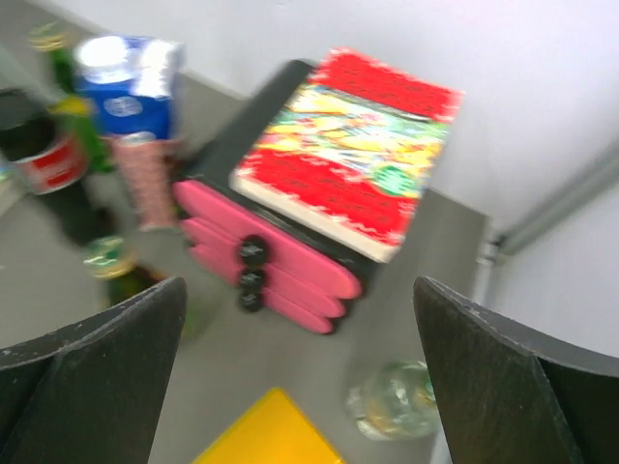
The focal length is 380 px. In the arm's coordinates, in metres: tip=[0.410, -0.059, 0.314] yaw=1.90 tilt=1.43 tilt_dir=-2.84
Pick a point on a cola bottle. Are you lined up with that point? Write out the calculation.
Cola bottle: pixel (45, 159)
Where the gripper would land if lowered straight down: (253, 401)
Error right in the image ≈ -0.196 m
Error up in the image ≈ 0.161 m
Image right, in the arm's axes = (cos(yaw), sin(yaw)) = (cos(1.90), sin(1.90)) = (-0.323, 0.946)
Image up, in the arm's axes = (-sin(yaw), cos(yaw)) = (-0.946, -0.323)
Move = error right × image right + error up × image up = -0.196 × (-0.323, 0.946) + 0.161 × (-0.946, -0.323) = (-0.089, -0.237) m
Target = tip + move = (0.410, -0.059) + (-0.089, -0.237) = (0.321, -0.296) m
Length of the move = √((-0.089)² + (-0.237)²) = 0.253 m
Lined up (within 0.02 m)? 0.253 ≥ 0.02, so no
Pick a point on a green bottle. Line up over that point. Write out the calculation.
Green bottle: pixel (48, 39)
Where the gripper would land if lowered straight down: (253, 401)
Error right in the image ≈ -0.230 m
Error up in the image ≈ 0.292 m
Image right, in the arm's axes = (cos(yaw), sin(yaw)) = (cos(1.90), sin(1.90)) = (-0.323, 0.946)
Image up, in the arm's axes = (-sin(yaw), cos(yaw)) = (-0.946, -0.323)
Move = error right × image right + error up × image up = -0.230 × (-0.323, 0.946) + 0.292 × (-0.946, -0.323) = (-0.202, -0.312) m
Target = tip + move = (0.410, -0.059) + (-0.202, -0.312) = (0.208, -0.371) m
Length of the move = √((-0.202)² + (-0.312)²) = 0.372 m
Lined up to begin with (within 0.02 m)? 0.372 ≥ 0.02, so no
